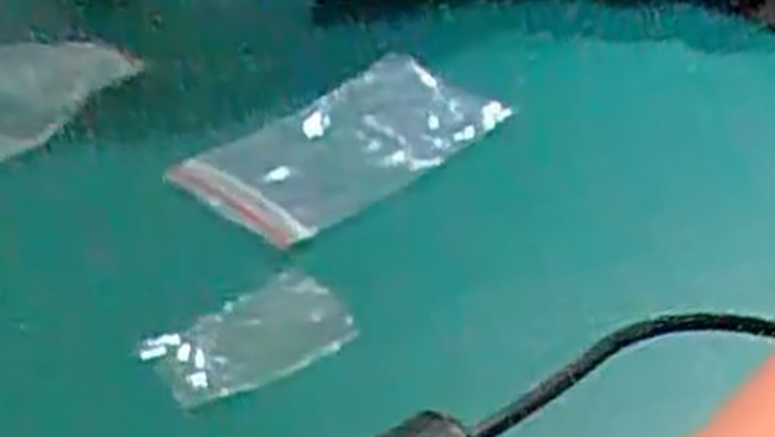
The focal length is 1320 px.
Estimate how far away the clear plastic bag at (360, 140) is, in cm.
50.7
